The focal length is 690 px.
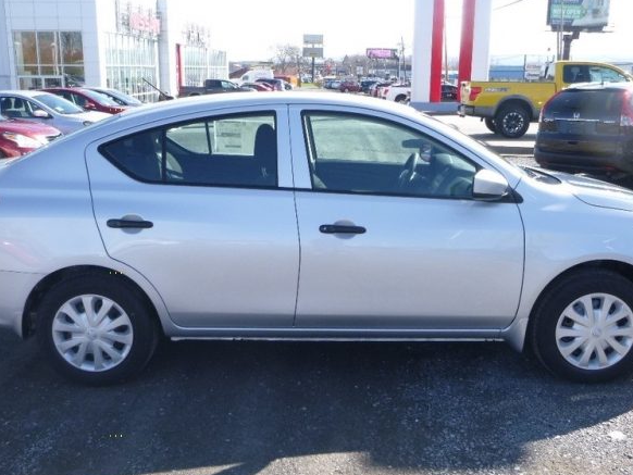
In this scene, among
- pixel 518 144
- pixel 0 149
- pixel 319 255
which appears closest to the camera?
pixel 319 255

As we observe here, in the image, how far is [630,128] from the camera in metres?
9.49

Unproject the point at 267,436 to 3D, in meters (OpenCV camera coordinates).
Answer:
(-0.25, 1.00, 3.50)

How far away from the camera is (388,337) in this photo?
155 inches

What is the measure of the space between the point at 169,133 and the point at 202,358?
1480mm

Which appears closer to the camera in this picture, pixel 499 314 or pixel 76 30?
pixel 499 314

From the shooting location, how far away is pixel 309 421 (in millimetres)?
3652

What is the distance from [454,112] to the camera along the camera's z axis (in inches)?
1282

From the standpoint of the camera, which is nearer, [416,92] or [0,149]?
[0,149]

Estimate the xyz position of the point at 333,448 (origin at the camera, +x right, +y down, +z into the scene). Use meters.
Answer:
(0.08, 1.03, 3.39)

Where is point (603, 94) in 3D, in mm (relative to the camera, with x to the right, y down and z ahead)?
(4168, -2088, 9886)

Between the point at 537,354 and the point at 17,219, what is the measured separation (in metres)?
3.03

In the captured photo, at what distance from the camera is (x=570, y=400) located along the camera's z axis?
3.84m

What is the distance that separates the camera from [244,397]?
12.8 feet

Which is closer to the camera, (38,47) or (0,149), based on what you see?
(0,149)

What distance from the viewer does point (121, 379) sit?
3999 millimetres

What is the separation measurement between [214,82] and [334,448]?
34.1 m

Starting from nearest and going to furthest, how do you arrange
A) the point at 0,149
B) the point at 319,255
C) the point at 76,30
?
the point at 319,255, the point at 0,149, the point at 76,30

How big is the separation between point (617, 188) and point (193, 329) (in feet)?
9.25

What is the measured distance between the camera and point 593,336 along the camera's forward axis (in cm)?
392

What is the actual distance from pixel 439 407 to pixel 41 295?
2.33 m

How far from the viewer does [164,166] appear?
3904 millimetres

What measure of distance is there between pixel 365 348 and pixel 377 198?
1245 millimetres
